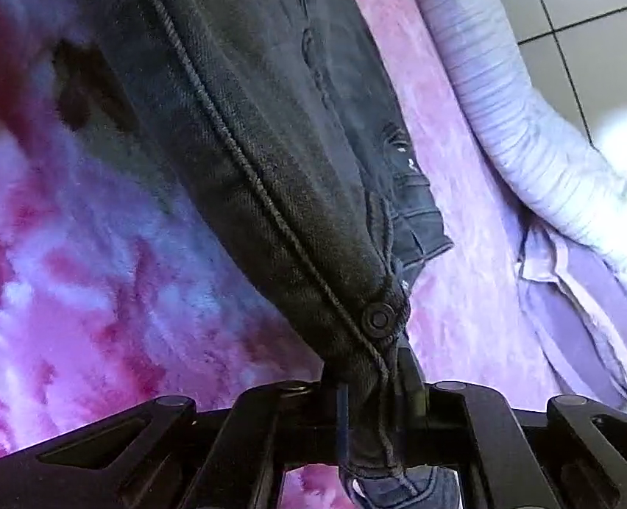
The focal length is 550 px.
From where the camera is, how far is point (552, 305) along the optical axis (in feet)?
2.76

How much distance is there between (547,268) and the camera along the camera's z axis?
0.83m

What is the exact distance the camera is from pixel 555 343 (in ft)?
2.82

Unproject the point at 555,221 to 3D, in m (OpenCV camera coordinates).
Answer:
(0.406, -0.055, 0.854)

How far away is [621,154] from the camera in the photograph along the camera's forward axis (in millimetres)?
1604

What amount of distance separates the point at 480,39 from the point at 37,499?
32.83 inches

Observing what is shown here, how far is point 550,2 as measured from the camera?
1475mm

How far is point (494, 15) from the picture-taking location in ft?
2.49

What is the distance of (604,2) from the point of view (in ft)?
4.61

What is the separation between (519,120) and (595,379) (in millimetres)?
486

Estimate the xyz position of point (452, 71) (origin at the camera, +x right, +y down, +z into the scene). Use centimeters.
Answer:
(21.0, -28.1, 78.6)

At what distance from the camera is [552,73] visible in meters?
1.57

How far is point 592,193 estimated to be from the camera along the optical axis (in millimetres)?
841

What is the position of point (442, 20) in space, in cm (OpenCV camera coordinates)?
(18.6, -35.0, 74.5)
